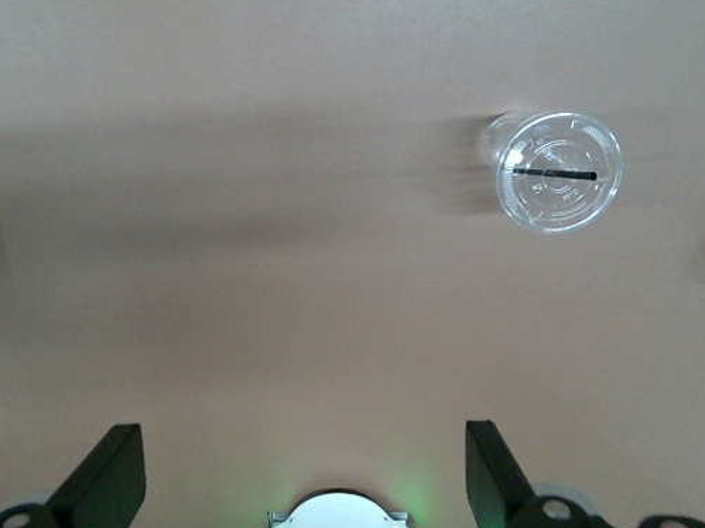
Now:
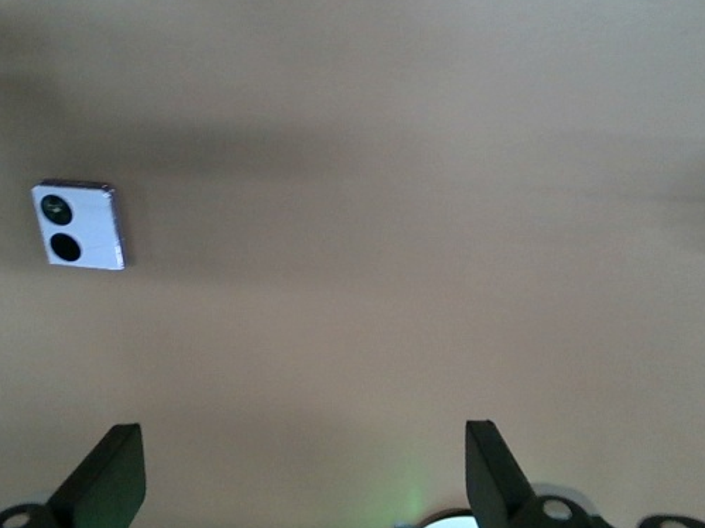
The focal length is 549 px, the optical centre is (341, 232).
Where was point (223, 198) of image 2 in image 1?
[63, 213]
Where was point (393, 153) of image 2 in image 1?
[190, 159]
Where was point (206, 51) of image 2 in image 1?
[32, 93]
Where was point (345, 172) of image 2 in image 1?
[156, 180]
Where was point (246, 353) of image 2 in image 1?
[103, 355]
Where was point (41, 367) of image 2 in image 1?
out of view
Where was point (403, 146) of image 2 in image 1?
[197, 153]
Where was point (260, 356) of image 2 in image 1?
[116, 357]
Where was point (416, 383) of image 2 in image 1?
[253, 364]
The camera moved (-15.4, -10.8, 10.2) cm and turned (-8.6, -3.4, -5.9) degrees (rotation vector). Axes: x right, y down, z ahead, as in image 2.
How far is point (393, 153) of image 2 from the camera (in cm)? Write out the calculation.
Same point in image 1: (190, 159)
Lens distortion: small
Without the rotation = (190, 159) rotated by (8.6, 3.4, 5.9) degrees = (233, 61)
Parallax in x = 233 - 393 = -160 px
Pixels from centre = 233 - 341 = -108 px
Depth = (focal length × move right - pixels from centre × move ahead) / parallax = (549 × (-15.4) - (-108) × 10.2) / (-160) = (-8454.6 - (-1101.6)) / (-160) = -7353 / (-160) = 46.0 cm
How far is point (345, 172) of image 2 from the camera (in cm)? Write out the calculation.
Same point in image 1: (156, 180)
Lens distortion: small
Without the rotation = (156, 180) rotated by (8.6, 3.4, 5.9) degrees = (198, 79)
Parallax in x = 198 - 345 = -147 px
Pixels from centre = 198 - 341 = -143 px
Depth = (focal length × move right - pixels from centre × move ahead) / parallax = (549 × (-15.4) - (-143) × 10.2) / (-147) = (-8454.6 - (-1458.6)) / (-147) = -6996 / (-147) = 47.6 cm
